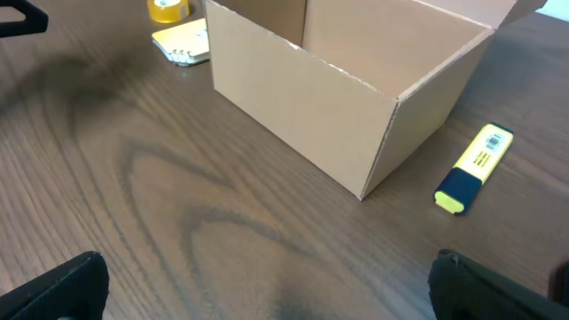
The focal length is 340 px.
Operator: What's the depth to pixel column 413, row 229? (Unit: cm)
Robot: 25.5 centimeters
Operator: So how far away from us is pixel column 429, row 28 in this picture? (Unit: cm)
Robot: 29.0 centimeters
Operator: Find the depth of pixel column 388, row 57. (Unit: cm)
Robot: 33.2 centimeters
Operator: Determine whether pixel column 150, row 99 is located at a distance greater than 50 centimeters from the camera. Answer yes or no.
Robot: no
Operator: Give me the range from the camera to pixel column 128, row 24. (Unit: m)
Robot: 0.438 meters
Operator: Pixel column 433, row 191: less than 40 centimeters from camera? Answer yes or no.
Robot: yes
